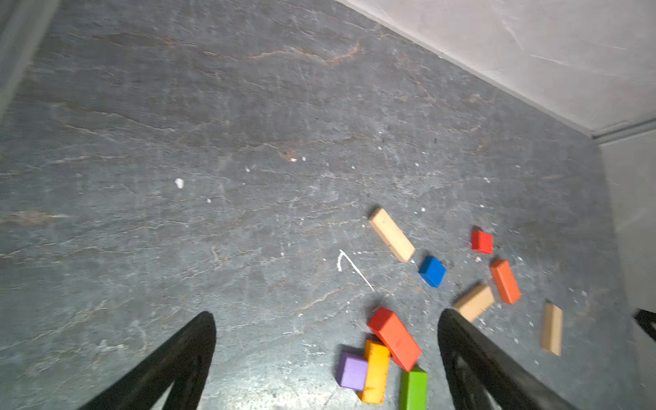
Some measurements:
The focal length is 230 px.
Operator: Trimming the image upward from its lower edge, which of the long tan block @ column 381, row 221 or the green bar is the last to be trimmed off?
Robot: the long tan block
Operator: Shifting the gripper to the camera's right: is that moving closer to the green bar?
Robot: yes
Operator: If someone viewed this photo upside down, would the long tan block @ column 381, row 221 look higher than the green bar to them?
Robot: no
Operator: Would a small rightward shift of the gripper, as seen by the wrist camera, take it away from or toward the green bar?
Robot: toward
